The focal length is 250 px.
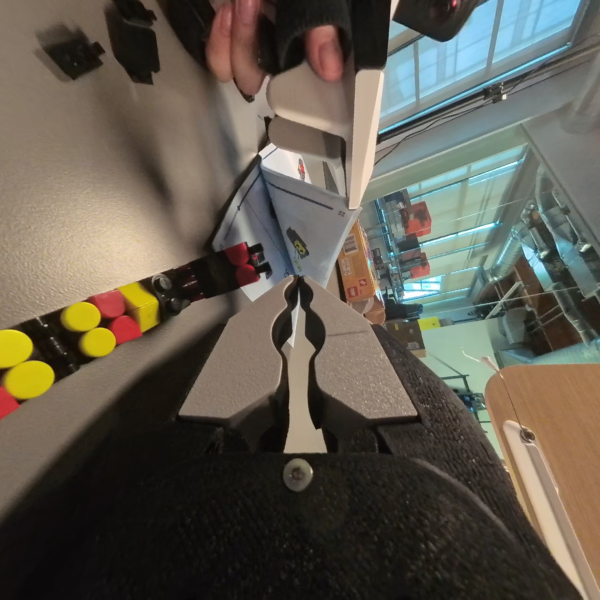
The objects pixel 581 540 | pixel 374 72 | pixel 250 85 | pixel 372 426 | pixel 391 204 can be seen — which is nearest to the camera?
pixel 372 426

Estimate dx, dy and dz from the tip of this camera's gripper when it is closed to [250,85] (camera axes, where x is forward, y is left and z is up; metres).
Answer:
(0.008, 0.032, 0.124)

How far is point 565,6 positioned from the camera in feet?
7.193

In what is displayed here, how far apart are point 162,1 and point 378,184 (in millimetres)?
3726

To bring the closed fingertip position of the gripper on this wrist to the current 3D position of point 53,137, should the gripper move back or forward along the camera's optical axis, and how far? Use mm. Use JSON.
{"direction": "back", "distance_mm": 74}

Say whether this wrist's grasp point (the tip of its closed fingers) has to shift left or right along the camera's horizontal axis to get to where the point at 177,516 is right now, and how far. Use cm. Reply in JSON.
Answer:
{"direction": "left", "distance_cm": 2.1}

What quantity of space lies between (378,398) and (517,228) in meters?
5.282

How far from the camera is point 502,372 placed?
0.296 meters

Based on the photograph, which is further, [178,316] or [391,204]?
[391,204]

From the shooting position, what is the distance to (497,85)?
0.621 meters

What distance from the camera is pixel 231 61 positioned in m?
0.154

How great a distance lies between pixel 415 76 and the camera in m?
2.594

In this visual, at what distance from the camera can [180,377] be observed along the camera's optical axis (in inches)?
3.00

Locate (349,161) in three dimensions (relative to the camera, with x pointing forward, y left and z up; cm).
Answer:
(13.9, -2.7, 7.6)

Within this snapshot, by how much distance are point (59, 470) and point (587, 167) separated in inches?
146.85

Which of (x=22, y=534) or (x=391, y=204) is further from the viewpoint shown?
(x=391, y=204)

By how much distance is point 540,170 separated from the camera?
298.9 centimetres

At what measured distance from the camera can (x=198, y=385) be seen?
0.239 ft

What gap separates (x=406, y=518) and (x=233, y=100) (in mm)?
260

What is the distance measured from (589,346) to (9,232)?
485.3 centimetres

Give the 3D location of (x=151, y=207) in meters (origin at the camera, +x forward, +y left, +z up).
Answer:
(0.107, 0.063, 0.039)

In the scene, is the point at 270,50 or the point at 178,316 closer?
the point at 178,316

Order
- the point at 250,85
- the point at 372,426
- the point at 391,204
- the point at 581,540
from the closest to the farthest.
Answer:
the point at 372,426, the point at 250,85, the point at 581,540, the point at 391,204

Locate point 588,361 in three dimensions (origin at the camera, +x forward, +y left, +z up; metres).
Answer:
(3.199, -3.668, -0.780)

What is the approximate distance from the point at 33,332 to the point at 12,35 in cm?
9.0

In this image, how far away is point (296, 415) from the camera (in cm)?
17.9

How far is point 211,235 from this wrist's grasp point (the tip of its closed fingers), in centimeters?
5.5
